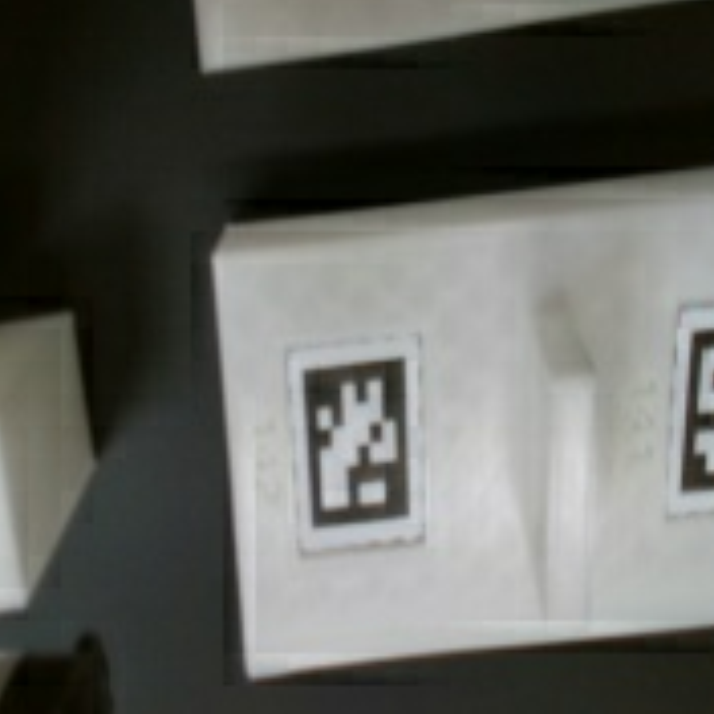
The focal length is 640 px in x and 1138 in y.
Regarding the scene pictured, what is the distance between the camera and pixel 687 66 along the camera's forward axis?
0.399 ft

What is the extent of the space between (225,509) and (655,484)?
91mm

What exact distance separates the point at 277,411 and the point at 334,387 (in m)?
0.011

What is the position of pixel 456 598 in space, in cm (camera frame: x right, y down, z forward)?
(2.1, 2.8, 13.2)

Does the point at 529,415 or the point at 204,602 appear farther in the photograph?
the point at 204,602

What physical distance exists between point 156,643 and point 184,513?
0.021m

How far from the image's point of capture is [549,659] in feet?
0.492

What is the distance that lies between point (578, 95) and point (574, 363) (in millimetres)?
35

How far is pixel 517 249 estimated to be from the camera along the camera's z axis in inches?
4.62

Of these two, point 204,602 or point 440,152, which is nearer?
point 440,152

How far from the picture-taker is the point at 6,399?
0.111 m

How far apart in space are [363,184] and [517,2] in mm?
36

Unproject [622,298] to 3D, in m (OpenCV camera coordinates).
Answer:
(0.050, -0.006, 0.119)

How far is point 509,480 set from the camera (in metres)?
0.126

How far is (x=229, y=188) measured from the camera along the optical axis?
0.423 ft

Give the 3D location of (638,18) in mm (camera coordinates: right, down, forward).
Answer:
(54, -36, 120)

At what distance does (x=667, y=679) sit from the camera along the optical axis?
5.92 inches

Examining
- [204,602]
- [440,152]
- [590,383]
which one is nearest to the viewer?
[590,383]

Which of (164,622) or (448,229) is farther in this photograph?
(164,622)

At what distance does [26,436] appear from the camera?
0.115 metres

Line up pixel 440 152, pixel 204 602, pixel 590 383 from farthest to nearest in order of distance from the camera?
1. pixel 204 602
2. pixel 440 152
3. pixel 590 383

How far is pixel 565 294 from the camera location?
11.9 centimetres
